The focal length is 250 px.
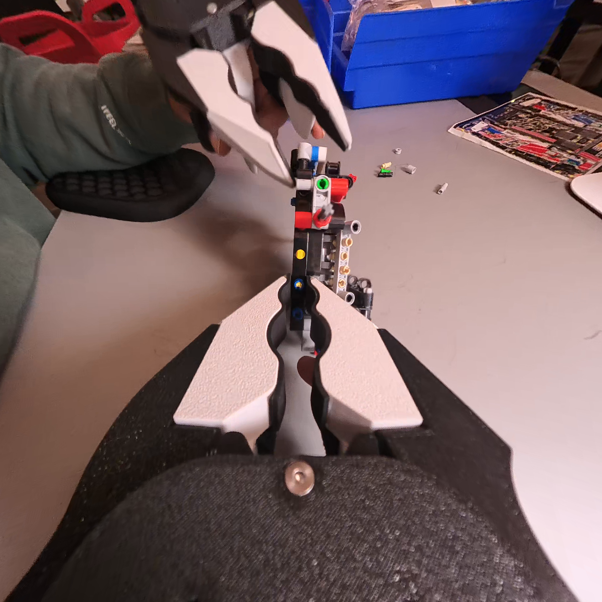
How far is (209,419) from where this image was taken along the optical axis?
0.064 m

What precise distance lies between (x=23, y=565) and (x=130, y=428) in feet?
0.496

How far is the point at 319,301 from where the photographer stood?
0.110 meters

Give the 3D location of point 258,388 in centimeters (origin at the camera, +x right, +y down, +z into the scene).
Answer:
(-1.2, 2.5, 7.1)

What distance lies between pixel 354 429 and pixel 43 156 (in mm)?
424

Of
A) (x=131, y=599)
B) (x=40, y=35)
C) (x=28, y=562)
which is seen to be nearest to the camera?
(x=131, y=599)

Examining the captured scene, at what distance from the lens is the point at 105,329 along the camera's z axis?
19.8 cm

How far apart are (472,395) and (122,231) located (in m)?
0.338

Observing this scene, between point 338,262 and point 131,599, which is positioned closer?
point 131,599

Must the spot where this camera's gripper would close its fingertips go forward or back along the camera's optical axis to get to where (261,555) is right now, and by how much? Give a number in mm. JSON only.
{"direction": "back", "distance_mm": 112}

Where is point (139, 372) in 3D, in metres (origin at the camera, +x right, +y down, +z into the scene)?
(-0.113, 0.050, 0.177)

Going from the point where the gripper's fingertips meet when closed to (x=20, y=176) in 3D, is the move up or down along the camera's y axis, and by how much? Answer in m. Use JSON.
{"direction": "up", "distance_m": 0.132}

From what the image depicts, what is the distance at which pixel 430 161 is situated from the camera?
308 millimetres

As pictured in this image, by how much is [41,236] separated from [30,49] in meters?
0.693

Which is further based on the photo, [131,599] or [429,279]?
[429,279]

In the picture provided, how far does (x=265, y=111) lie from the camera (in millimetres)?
203

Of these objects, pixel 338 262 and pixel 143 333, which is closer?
pixel 338 262

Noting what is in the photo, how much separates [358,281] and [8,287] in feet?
0.901

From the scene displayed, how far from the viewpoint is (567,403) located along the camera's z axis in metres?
0.153

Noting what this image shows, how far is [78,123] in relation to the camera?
26.9cm

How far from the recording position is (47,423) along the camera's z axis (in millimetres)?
161

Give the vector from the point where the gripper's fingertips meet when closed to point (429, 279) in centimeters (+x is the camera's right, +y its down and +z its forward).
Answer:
(10.7, -0.4, 5.8)

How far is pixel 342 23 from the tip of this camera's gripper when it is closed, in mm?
567

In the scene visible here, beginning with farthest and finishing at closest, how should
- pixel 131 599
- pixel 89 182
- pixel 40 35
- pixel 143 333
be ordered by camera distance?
pixel 40 35, pixel 89 182, pixel 143 333, pixel 131 599

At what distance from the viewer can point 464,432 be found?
61mm

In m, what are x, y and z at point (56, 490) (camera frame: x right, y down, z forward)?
(-0.137, 0.106, 0.141)

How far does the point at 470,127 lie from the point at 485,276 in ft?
0.868
